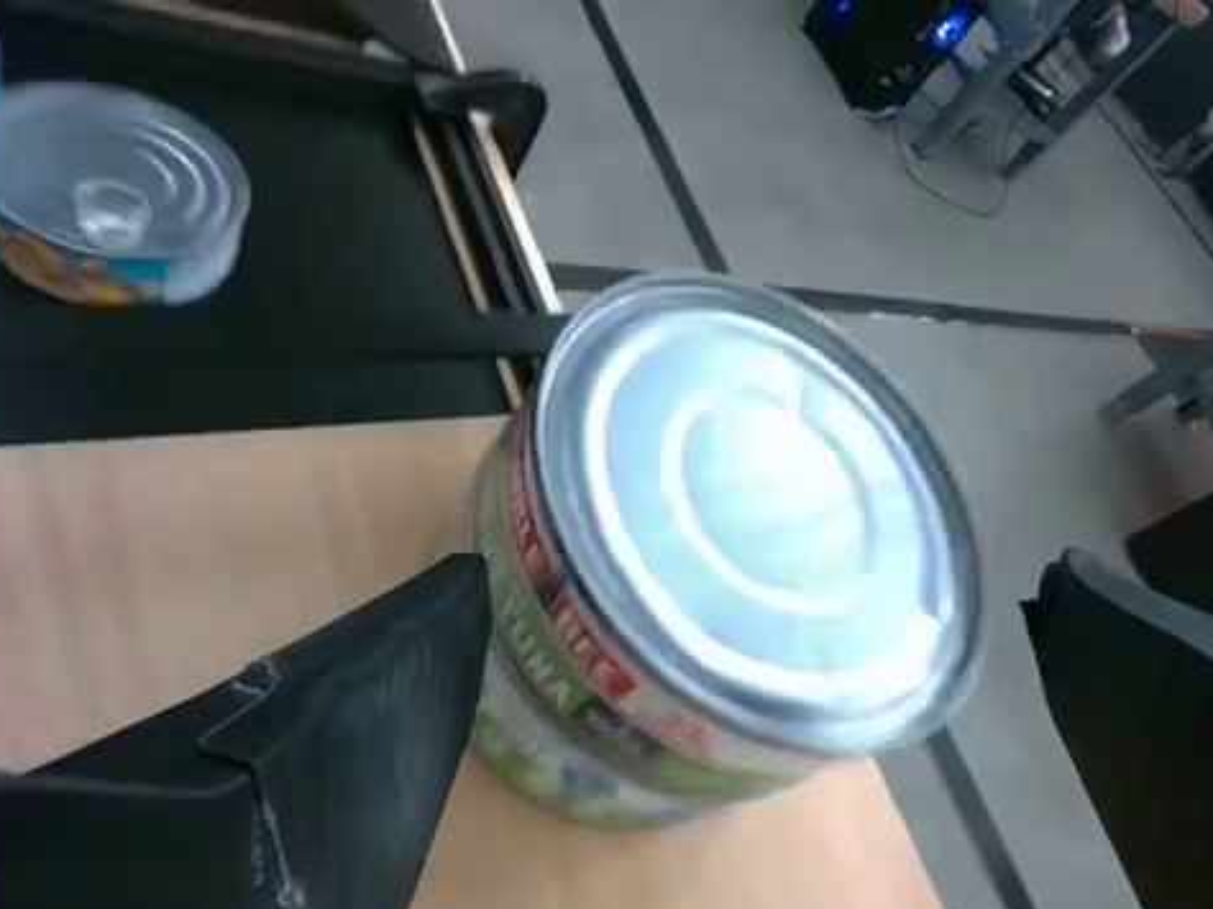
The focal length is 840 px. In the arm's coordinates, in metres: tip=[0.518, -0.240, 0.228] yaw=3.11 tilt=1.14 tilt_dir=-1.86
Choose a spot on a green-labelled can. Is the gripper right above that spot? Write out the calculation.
Green-labelled can: pixel (740, 549)
Where the gripper would land: (747, 620)
Offset right in the picture ≈ -0.001 m
Offset up in the picture ≈ 0.011 m
Picture right, in the arm's axes = (cos(yaw), sin(yaw)) = (cos(3.11), sin(3.11)) = (-1.000, 0.032)
Picture up, in the arm's axes = (-sin(yaw), cos(yaw)) = (-0.032, -1.000)
Move = offset right × picture right + offset up × picture up = -0.001 × (-1.000, 0.032) + 0.011 × (-0.032, -1.000) = (0.001, -0.011) m
Goal = tip + move = (0.518, -0.240) + (0.001, -0.011) = (0.519, -0.251) m
Distance to move = √(0.001² + (-0.011)²) = 0.011 m
Lined up (within 0.02 m)? 0.011 < 0.02, so yes
